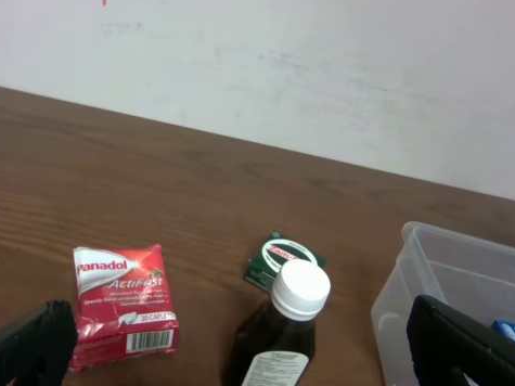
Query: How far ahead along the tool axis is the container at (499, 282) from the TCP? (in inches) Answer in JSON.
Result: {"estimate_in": 7}
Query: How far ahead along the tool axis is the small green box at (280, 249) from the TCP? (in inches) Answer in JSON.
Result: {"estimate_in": 9}
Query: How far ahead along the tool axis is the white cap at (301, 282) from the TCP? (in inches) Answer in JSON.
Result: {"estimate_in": 3}
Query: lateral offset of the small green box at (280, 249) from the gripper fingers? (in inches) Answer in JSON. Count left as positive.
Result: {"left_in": -2}
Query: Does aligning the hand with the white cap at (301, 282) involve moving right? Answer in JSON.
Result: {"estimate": true}
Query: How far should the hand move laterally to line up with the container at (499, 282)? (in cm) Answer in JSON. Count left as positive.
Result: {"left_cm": -24}
